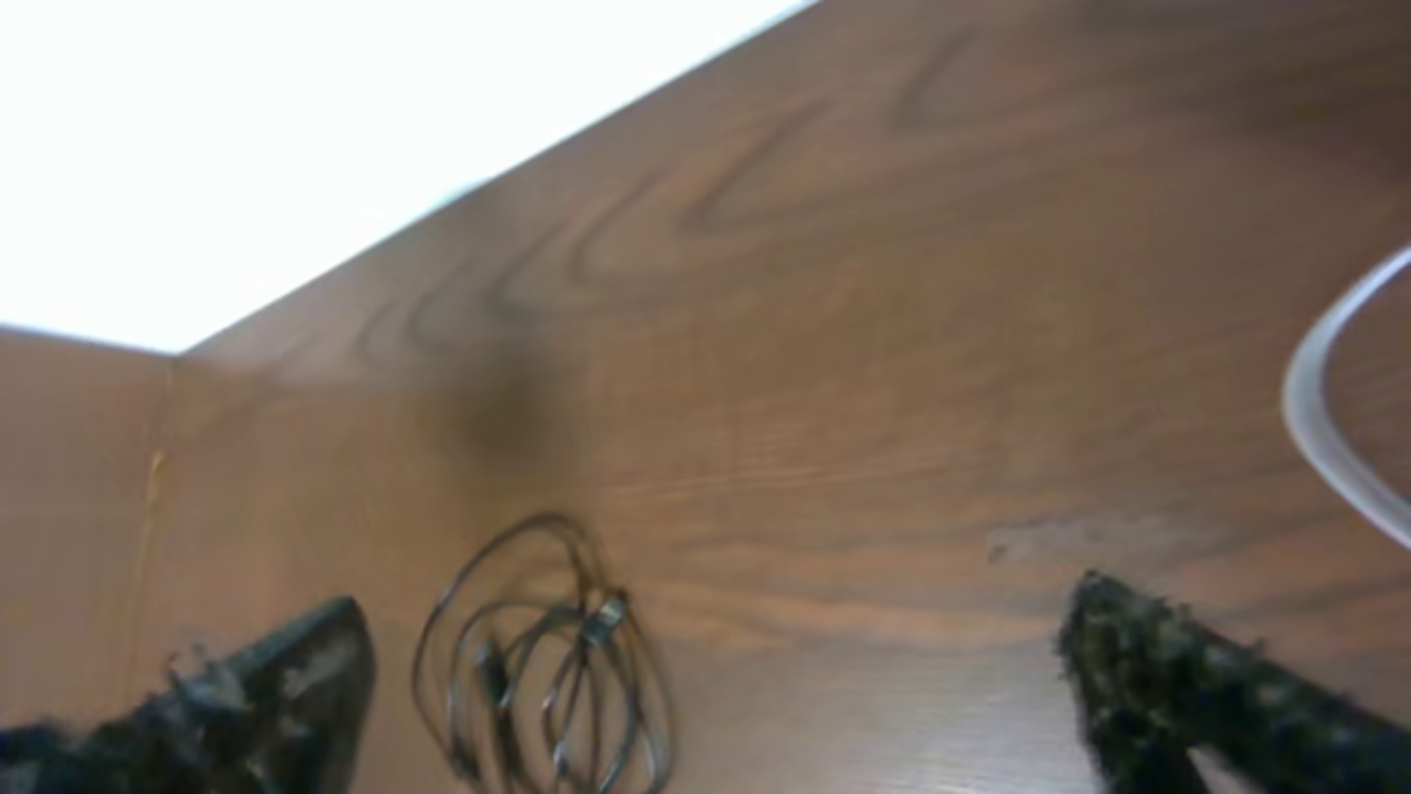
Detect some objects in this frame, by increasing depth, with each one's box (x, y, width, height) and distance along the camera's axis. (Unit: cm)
- white cable: [1281, 247, 130, 302]; 24.8 cm
- black cable: [410, 514, 262, 280]; 42.3 cm

